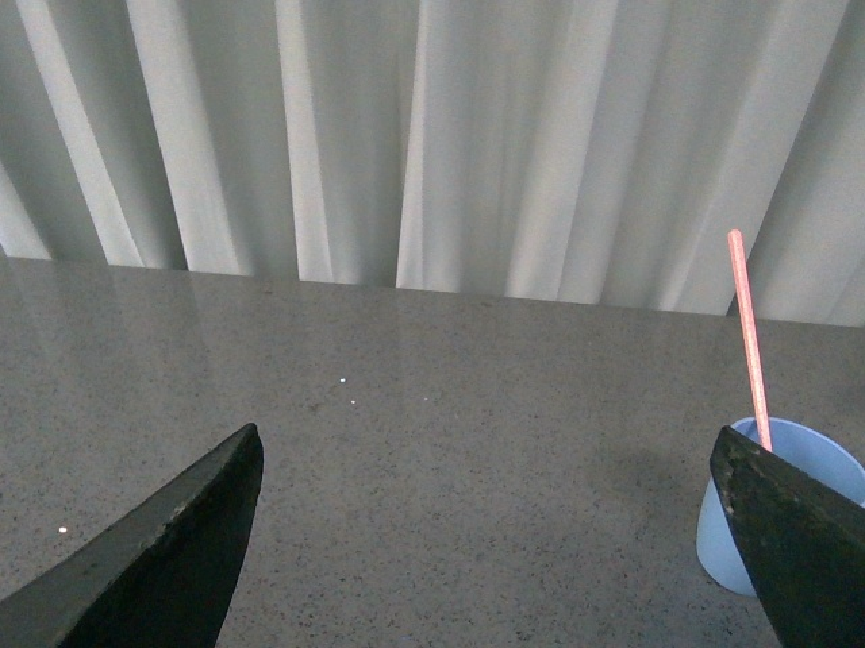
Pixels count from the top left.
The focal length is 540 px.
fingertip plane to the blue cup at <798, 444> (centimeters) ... 18.3
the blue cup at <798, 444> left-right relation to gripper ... right
